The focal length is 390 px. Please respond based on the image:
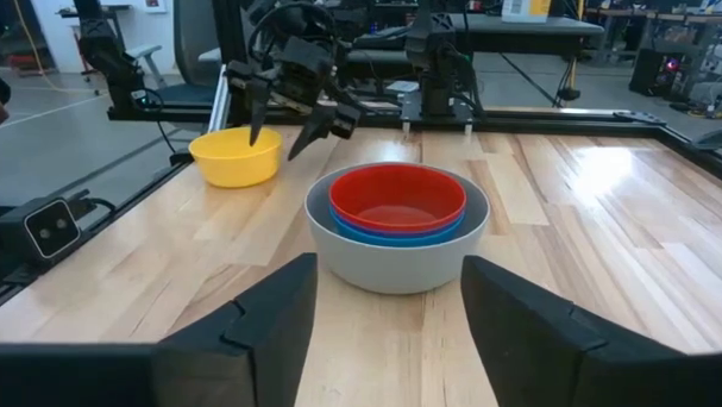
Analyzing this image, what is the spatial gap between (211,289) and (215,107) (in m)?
0.43

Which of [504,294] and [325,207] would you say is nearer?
[504,294]

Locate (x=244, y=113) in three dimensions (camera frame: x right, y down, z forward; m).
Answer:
(-0.219, -0.169, 0.724)

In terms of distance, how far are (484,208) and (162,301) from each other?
0.909 feet

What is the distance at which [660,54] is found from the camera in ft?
12.05

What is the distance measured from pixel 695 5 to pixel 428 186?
471.4cm

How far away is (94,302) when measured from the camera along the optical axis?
1.016ft

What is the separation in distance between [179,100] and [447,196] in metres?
0.67

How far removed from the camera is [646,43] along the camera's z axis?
3.78 metres

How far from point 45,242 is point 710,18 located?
182.28 inches

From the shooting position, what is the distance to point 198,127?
29.95 inches

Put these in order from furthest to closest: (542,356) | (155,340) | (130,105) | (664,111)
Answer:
(664,111)
(130,105)
(155,340)
(542,356)

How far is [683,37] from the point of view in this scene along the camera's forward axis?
3.51 meters

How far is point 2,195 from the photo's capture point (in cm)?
225.6

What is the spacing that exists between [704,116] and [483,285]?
4.54m

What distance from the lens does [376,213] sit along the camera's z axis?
1.246ft

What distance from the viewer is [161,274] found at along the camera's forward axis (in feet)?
1.12

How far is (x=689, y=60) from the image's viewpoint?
11.444 ft

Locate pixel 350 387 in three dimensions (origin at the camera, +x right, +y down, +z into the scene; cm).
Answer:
(-0.7, 11.6, 24.2)

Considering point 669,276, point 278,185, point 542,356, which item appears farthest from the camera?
point 278,185

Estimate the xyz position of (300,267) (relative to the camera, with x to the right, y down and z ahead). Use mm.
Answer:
(-15, 16, 94)

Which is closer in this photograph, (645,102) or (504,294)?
(504,294)

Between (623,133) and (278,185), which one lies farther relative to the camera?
(623,133)
